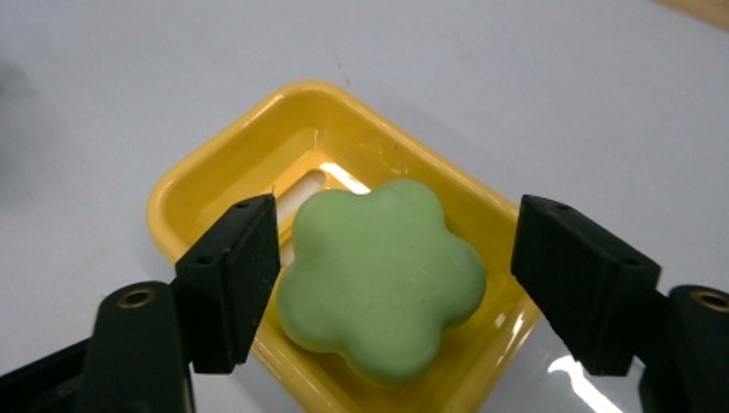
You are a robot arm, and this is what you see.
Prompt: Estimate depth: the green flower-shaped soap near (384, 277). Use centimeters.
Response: Close to 10.8 centimeters.

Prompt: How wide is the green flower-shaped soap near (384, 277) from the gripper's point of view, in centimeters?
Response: Roughly 5.7 centimeters.

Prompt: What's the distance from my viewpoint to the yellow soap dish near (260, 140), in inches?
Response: Close to 6.2 inches.

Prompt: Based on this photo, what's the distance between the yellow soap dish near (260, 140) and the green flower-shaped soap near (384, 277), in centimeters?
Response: Roughly 8.4 centimeters.

